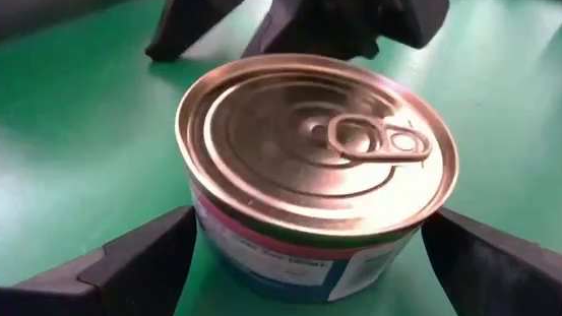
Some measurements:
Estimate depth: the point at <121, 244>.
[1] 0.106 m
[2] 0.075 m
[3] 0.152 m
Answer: [2]
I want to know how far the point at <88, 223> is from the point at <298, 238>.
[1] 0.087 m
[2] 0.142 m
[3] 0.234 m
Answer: [1]
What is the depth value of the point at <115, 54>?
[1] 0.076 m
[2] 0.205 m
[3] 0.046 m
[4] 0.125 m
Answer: [2]
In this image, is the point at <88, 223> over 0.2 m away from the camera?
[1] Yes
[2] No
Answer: [2]
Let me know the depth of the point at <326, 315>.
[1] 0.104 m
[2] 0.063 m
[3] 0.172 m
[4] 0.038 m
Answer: [1]
